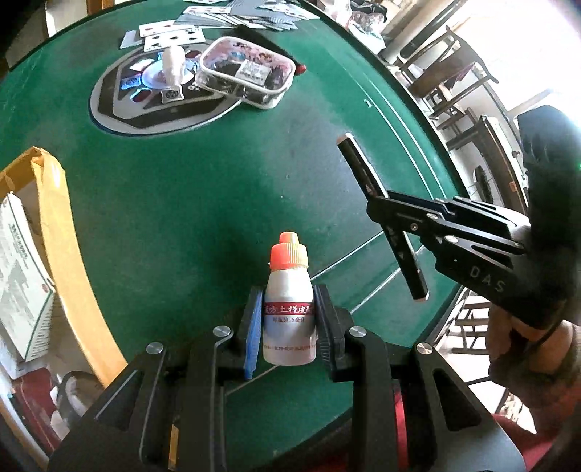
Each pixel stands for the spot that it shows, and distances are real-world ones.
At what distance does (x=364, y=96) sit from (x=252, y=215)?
0.258 metres

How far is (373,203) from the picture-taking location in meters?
0.147

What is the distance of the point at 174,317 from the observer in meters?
0.133

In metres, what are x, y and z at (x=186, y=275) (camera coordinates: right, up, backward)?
(-0.071, -0.026, -0.143)

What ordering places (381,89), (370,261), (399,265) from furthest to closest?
(381,89) > (370,261) > (399,265)

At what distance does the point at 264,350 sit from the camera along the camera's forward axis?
103 millimetres

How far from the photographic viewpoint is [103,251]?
12.2 centimetres

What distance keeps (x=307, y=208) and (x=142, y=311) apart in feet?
0.504

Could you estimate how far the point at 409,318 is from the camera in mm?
204

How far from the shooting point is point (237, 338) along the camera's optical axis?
0.250 feet

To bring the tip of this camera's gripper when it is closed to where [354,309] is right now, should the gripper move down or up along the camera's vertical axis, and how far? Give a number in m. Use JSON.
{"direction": "down", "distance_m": 0.029}

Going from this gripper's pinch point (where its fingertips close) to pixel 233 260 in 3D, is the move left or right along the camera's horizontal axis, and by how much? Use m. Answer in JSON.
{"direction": "left", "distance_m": 0.039}

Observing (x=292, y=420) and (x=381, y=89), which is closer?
(x=292, y=420)

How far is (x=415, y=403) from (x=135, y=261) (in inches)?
6.85

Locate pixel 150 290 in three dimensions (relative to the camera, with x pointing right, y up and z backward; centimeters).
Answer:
(-9.5, -3.7, -13.1)

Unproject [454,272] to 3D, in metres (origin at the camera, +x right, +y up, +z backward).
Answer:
(0.082, -0.017, -0.087)

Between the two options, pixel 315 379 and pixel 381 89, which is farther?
pixel 381 89

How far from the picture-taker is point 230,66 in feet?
0.541

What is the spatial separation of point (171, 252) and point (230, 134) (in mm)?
113

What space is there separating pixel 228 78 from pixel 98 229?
17.3 cm

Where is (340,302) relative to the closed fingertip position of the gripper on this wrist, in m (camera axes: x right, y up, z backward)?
(0.044, -0.020, -0.049)

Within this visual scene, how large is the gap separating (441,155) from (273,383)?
422mm

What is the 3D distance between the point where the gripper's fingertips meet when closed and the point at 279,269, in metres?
0.026

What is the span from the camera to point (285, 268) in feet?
0.369

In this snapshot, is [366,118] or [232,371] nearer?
[232,371]

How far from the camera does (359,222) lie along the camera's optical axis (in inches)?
8.10

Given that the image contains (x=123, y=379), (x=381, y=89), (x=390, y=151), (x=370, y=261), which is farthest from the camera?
(x=381, y=89)
